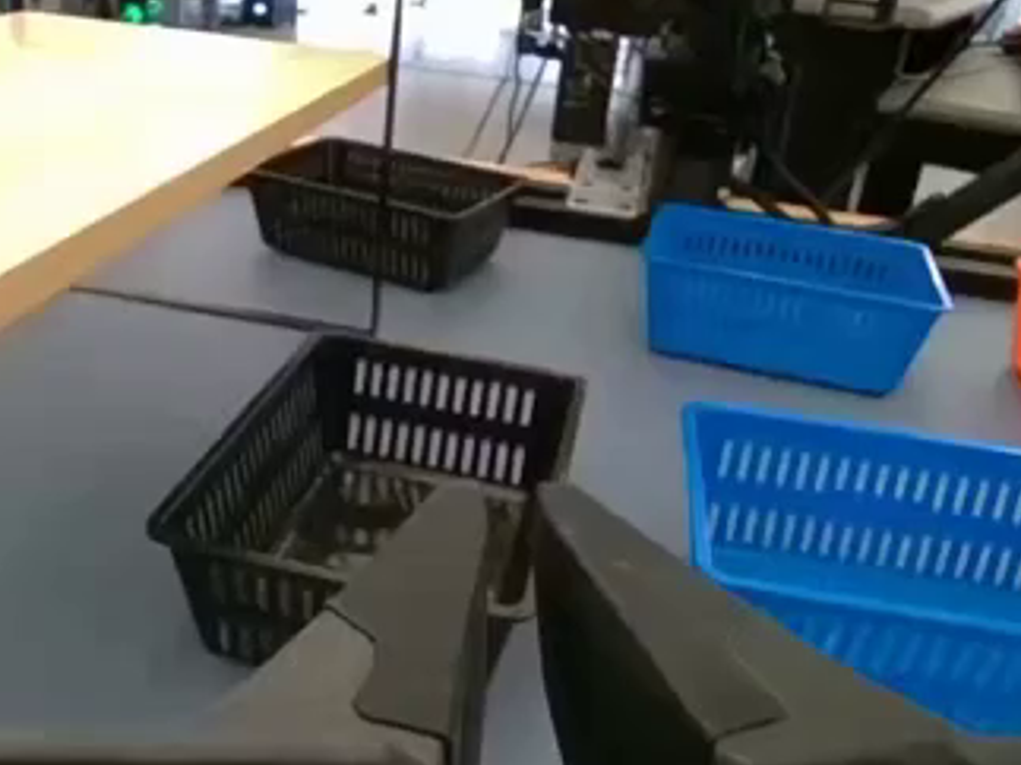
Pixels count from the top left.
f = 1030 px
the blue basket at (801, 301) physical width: 14.1 centimeters
